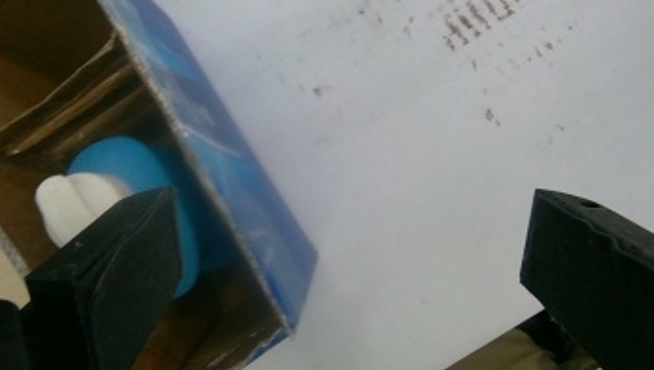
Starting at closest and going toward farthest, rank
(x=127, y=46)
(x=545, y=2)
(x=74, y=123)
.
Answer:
(x=127, y=46)
(x=74, y=123)
(x=545, y=2)

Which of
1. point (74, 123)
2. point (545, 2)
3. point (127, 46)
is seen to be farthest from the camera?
point (545, 2)

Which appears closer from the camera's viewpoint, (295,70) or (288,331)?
(288,331)

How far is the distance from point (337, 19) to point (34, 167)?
0.25 meters

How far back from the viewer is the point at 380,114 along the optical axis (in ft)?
1.14

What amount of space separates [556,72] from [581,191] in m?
0.10

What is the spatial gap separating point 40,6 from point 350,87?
0.748 ft

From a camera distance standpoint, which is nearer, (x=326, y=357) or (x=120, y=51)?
(x=120, y=51)

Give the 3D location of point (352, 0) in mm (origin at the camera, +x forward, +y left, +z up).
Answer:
(344, -21, 155)

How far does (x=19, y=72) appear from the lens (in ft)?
0.89

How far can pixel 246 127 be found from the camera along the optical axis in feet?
1.14

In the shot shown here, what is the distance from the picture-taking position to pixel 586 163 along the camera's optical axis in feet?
1.14

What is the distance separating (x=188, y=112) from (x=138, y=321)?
0.490 ft

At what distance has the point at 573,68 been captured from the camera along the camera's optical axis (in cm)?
34.5

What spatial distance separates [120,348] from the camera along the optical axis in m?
0.07

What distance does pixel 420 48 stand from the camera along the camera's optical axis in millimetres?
345

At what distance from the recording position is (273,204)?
11.60 inches

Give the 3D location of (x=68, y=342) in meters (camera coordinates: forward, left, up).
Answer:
(0.060, 0.039, -0.024)

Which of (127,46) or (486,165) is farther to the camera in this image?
(486,165)

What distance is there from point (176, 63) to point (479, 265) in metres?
0.28

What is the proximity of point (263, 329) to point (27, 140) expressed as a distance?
0.540 feet

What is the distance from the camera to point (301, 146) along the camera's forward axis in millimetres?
348

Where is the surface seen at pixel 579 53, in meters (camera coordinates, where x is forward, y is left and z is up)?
(0.345, -0.209, 0.109)
